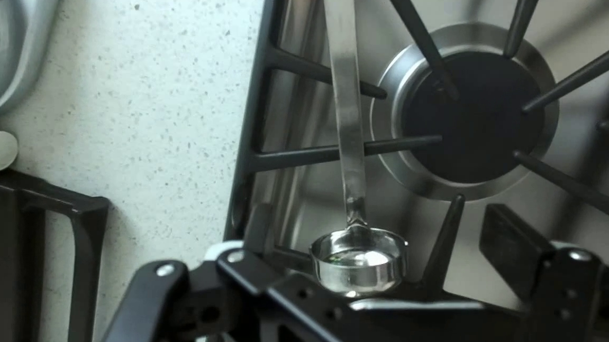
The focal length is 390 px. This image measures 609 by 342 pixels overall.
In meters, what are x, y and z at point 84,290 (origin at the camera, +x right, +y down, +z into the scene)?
(-0.190, 0.104, 0.334)

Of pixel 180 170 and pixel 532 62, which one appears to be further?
pixel 180 170

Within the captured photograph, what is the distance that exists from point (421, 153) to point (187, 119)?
0.600ft

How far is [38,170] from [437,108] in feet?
1.103

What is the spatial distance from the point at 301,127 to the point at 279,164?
0.051m

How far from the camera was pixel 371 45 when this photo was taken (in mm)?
275

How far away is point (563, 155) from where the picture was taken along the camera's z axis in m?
0.268

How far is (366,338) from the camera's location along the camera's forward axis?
7.4 cm

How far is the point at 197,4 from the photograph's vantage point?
0.952 feet

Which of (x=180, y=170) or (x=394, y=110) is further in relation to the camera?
(x=180, y=170)

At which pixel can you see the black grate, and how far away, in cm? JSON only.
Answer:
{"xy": [300, 158], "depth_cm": 25.2}

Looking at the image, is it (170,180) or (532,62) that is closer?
(532,62)

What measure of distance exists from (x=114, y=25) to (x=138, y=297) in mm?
276

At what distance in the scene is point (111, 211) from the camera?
0.339 metres

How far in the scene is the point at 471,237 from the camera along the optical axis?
294 millimetres

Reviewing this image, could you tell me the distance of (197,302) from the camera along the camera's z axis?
0.360ft

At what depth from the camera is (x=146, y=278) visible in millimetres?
102

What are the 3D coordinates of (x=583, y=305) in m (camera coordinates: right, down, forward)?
(0.062, 0.030, 0.087)
